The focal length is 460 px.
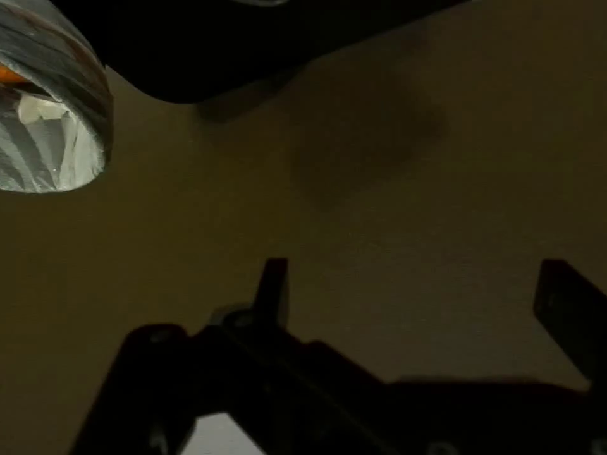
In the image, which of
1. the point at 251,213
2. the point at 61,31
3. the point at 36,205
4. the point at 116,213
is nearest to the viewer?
the point at 61,31

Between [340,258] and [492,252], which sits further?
[340,258]

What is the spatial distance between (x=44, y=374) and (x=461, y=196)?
67.1cm

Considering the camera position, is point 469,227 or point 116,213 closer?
point 469,227

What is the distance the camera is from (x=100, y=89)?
46.9 cm

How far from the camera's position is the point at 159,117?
32.86 inches

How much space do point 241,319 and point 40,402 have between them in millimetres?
747

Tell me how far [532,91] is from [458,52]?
0.372 feet

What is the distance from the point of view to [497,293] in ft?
1.432

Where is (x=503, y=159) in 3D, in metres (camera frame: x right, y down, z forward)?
(0.214, -0.073, 0.488)

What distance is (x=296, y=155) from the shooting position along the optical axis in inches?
25.33

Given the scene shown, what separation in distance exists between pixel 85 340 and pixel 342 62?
1.847 ft

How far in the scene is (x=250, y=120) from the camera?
718 millimetres

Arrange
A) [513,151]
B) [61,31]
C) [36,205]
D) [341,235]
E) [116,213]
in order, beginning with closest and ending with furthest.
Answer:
[61,31]
[513,151]
[341,235]
[116,213]
[36,205]

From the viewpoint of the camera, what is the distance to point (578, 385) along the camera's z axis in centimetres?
37.8

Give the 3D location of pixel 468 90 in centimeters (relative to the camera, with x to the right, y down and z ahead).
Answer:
(19.6, -16.3, 54.3)

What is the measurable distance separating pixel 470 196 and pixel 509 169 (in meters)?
0.049

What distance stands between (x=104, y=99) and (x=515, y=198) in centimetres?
42.8

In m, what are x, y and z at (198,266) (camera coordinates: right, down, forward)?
(-0.146, 0.056, 0.657)

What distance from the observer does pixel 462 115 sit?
1.752ft

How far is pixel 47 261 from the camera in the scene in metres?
0.843

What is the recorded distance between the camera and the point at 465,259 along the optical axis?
46.6 cm

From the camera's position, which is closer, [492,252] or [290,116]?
[492,252]
